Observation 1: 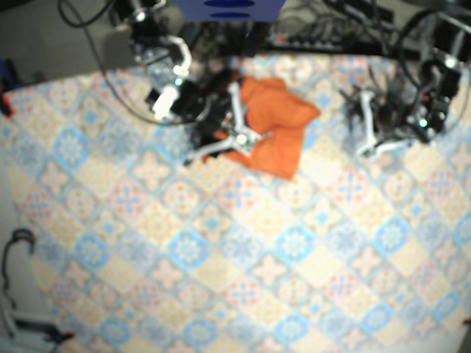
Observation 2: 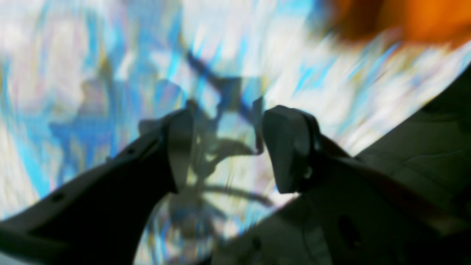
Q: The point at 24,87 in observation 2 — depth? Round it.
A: around 13 cm
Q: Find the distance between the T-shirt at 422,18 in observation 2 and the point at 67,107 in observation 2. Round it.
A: around 25 cm
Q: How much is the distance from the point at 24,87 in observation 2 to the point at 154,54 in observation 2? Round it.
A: around 9 cm
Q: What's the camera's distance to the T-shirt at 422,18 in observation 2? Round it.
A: around 14 cm
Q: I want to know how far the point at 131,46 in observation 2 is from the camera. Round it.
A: around 13 cm
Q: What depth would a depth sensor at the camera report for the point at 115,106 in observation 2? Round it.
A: around 14 cm
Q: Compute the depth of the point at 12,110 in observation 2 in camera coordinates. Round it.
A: around 14 cm
